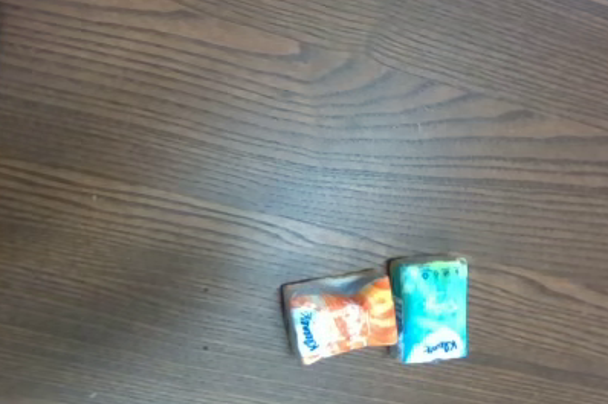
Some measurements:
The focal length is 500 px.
If arms enter from the left and right edges of the photo and the nearer arm always does the grasp, should the right arm take the green packet at (426,275)?
Answer:
yes
To hold on to the green packet at (426,275) with a single half-width crop, which side should I cut away, left or right?
Answer:
left
